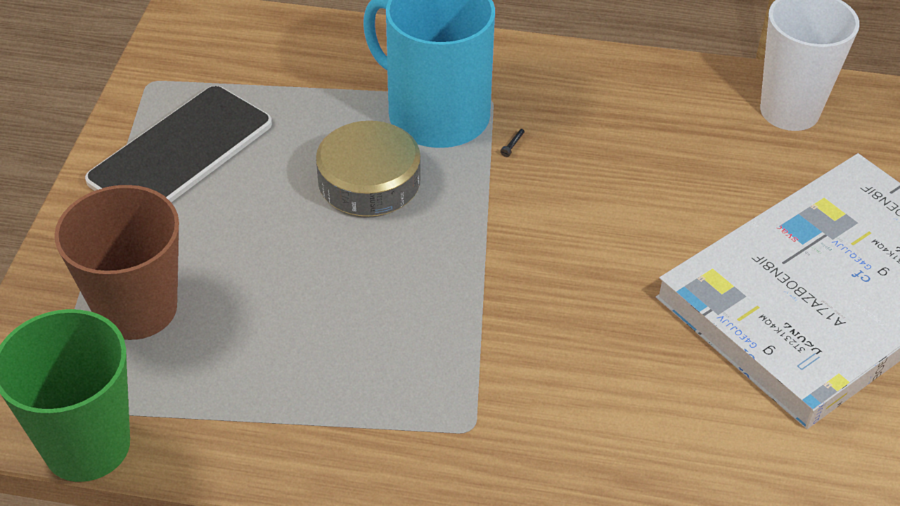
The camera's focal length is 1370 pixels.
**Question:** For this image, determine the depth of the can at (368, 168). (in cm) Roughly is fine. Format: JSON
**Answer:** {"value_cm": 110}

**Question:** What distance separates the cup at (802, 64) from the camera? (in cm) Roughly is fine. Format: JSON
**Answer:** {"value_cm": 112}

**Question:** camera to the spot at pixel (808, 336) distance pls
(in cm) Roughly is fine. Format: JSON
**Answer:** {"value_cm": 100}

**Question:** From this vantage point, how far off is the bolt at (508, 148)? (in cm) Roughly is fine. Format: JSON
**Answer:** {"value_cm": 115}

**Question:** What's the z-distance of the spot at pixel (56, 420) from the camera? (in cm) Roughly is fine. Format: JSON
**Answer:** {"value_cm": 86}

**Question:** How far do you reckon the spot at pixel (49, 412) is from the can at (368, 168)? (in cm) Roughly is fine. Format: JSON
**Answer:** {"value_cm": 35}

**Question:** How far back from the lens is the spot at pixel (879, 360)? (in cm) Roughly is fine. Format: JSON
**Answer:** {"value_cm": 99}

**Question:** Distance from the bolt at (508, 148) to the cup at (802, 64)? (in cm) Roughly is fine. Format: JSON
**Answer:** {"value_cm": 25}

